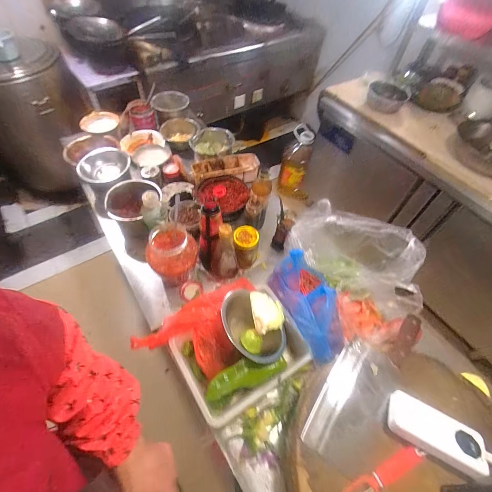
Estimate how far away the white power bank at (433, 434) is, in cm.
47.7
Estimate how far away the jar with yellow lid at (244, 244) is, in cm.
82.7
